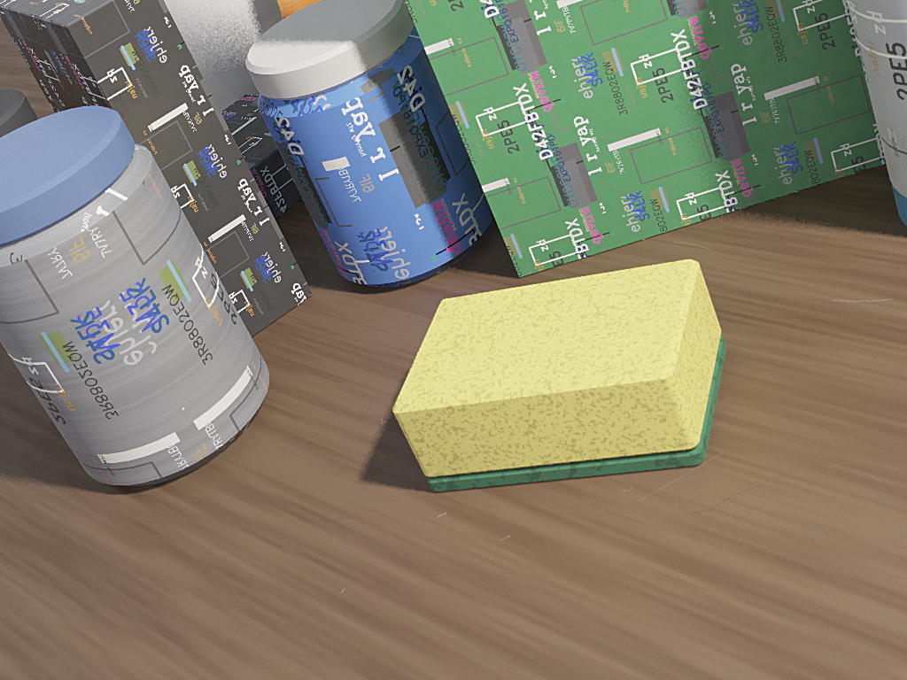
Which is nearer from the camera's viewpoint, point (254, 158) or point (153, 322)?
point (153, 322)

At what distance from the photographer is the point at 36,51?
620 millimetres

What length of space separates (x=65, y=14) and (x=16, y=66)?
1.965ft

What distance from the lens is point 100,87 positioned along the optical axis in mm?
570

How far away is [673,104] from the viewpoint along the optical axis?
55.1cm

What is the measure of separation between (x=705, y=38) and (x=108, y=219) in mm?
225

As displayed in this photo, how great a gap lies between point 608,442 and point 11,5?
1.079ft

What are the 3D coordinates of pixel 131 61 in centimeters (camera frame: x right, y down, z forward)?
(-12.6, -10.9, 57.4)

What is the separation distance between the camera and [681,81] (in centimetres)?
54.6

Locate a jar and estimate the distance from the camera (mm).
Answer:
[369, 140], 583 mm

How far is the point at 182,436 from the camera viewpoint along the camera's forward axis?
555 millimetres

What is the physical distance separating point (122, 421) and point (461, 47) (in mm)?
188

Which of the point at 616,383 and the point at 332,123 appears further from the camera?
the point at 332,123

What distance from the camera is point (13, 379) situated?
69.2 centimetres

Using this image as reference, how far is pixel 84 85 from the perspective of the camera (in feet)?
1.931

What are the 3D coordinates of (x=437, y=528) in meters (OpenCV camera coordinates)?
(-0.005, 0.062, 0.485)

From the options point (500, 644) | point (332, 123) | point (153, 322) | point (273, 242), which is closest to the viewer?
point (500, 644)

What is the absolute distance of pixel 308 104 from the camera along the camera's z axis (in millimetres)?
579
